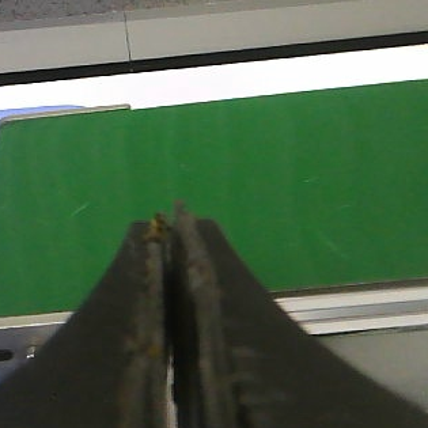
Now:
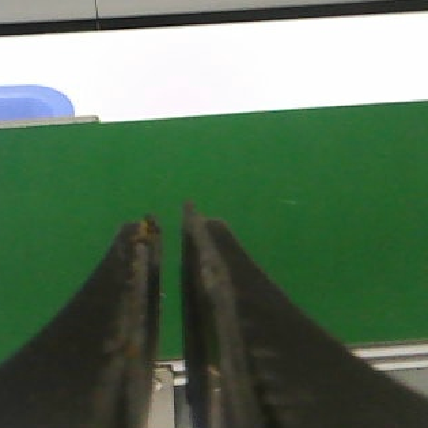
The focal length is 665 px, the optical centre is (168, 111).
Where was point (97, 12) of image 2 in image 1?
[129, 54]
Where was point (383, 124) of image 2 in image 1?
out of view
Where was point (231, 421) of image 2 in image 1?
on the gripper
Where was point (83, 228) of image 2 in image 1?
[114, 199]
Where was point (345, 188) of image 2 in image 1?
[395, 151]
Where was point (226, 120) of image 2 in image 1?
[262, 104]
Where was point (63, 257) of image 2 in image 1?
[92, 224]
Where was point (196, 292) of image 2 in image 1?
on the gripper
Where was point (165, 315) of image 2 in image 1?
hidden
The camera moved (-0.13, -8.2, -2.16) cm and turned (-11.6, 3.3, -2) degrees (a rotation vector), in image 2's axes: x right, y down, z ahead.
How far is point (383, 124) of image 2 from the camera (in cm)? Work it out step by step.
Same point in image 1: out of view, so can't triangulate
Depth ≈ 37.7 cm
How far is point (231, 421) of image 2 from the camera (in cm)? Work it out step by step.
Same point in image 1: it moves with the camera, so can't triangulate
Depth ≈ 7.5 cm
